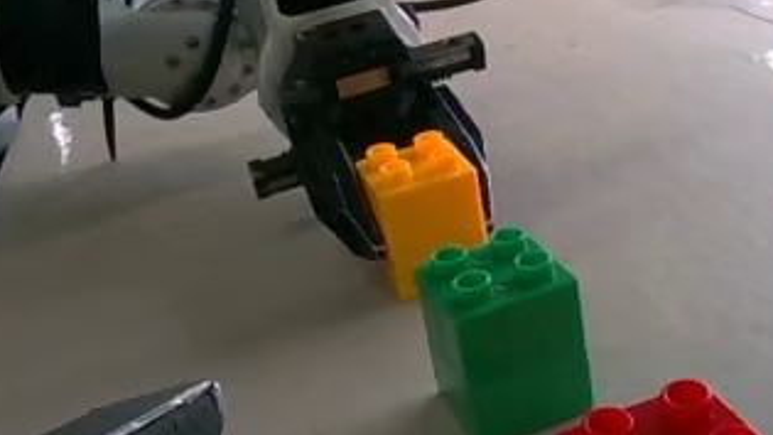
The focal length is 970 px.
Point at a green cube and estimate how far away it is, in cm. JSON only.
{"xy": [501, 301], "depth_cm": 22.0}
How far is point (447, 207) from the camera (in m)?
0.291
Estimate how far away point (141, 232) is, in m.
0.384
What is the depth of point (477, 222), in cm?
29.7
